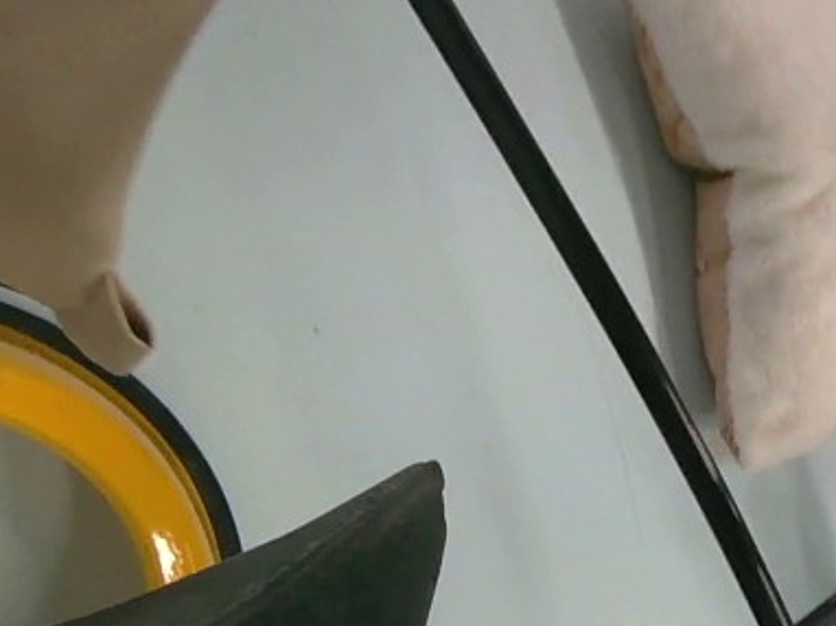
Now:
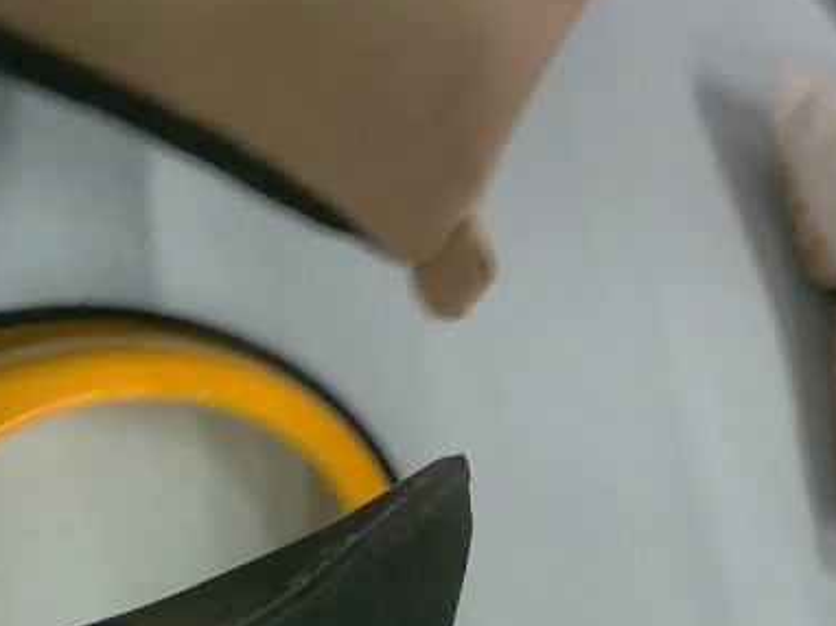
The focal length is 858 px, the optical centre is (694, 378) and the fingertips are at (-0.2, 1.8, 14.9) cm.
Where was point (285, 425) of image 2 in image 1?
[25, 418]
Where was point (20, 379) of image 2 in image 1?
out of view
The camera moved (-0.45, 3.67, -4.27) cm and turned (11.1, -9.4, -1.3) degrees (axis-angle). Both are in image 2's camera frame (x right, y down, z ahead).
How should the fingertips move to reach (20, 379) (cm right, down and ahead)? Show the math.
Same point in image 1: out of view, so can't triangulate
Estimated depth ≈ 25.3 cm
Right of the camera ≈ -20.2 cm
Down from the camera ≈ 0.0 cm
Offset = (right, down, depth) − fingertips = (-20.2, 0.0, 25.3) − (-0.2, 1.8, 14.9) = (-20.0, -1.8, 10.4) cm
Would closing now pinch that exact spot? no
